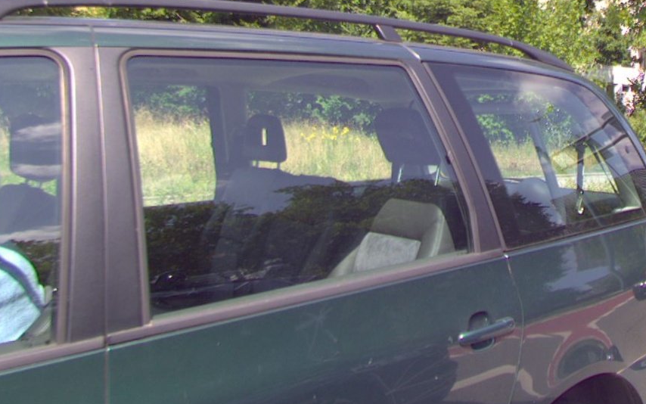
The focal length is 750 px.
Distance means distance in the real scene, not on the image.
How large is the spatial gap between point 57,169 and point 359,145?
998 mm

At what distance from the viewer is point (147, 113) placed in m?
1.75

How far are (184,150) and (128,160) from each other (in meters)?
0.18

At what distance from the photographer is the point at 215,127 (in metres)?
1.74

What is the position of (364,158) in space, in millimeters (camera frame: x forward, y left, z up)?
(2111, -118, 118)

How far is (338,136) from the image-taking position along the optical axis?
6.08 feet

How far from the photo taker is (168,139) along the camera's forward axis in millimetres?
1705

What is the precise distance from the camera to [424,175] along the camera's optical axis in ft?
12.3

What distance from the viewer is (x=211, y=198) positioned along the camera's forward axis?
3.30m

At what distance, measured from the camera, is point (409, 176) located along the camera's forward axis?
149 inches

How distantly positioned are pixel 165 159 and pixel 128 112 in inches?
6.1

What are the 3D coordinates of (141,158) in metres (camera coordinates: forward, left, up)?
(1.71, 0.39, 0.10)

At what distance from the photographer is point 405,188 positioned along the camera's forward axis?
351cm

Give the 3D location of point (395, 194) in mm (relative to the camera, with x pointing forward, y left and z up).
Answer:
(3611, -354, 34)

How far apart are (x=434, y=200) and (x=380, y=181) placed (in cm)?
29

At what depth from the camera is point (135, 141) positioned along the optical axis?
167 centimetres
